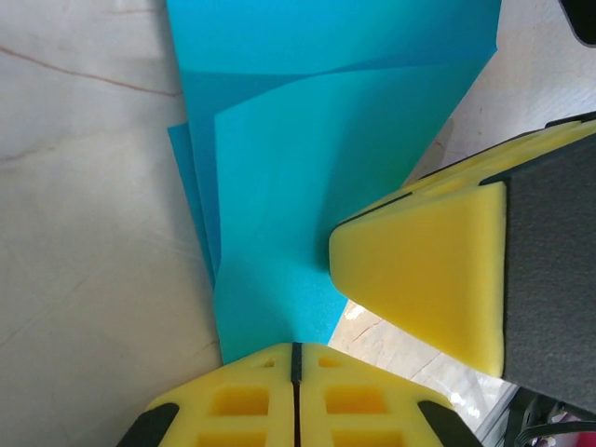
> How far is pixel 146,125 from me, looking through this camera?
58 millimeters
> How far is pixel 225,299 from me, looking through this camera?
74 millimeters
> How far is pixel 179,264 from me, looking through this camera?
67 millimeters
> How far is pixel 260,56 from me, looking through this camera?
67 millimeters
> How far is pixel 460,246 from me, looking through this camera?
62 millimeters
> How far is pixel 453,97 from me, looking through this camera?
112 millimeters
